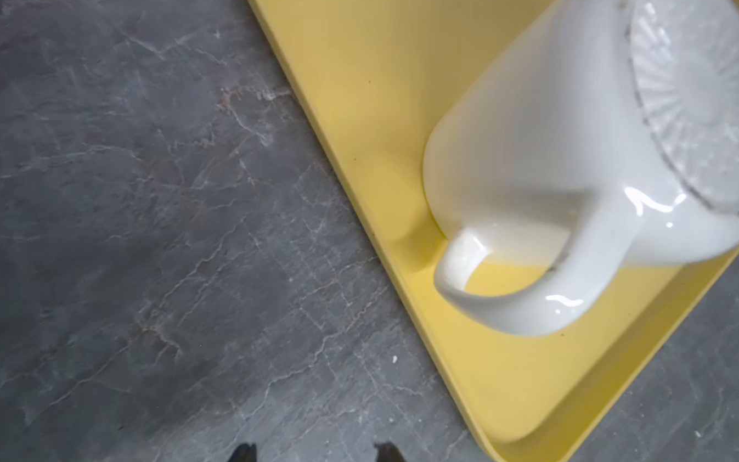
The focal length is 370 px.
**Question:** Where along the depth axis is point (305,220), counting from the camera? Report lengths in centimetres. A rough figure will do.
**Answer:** 16 centimetres

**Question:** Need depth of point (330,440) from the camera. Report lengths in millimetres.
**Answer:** 146 millimetres

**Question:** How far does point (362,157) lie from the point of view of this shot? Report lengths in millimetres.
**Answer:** 172 millimetres

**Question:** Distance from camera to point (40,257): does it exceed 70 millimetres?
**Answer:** yep

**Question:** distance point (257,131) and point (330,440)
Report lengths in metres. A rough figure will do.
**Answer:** 0.12 metres

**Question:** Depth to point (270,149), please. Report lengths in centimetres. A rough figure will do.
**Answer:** 16 centimetres

